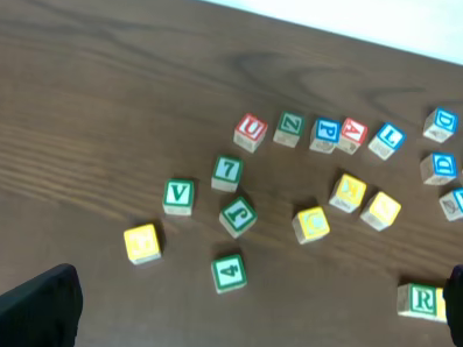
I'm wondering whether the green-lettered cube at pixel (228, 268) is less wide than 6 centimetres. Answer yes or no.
yes
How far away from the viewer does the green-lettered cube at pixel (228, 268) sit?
I'd estimate 38.6 centimetres.
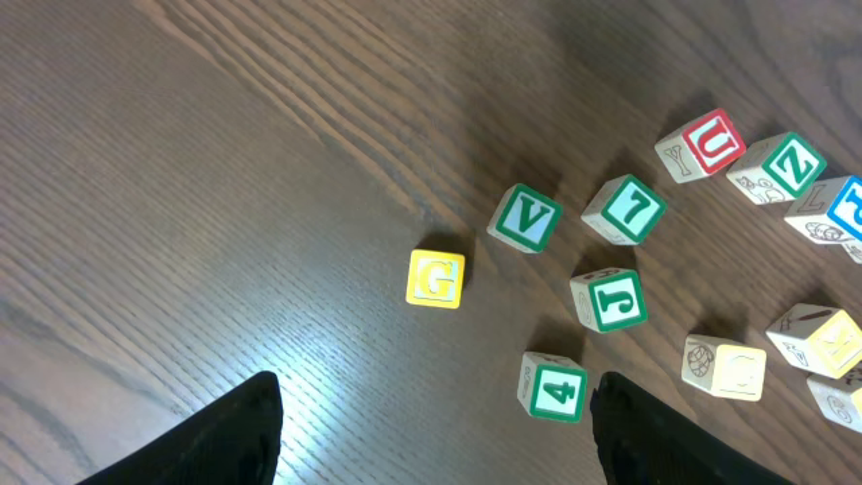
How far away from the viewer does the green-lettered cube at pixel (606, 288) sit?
I'd estimate 24.7 centimetres.
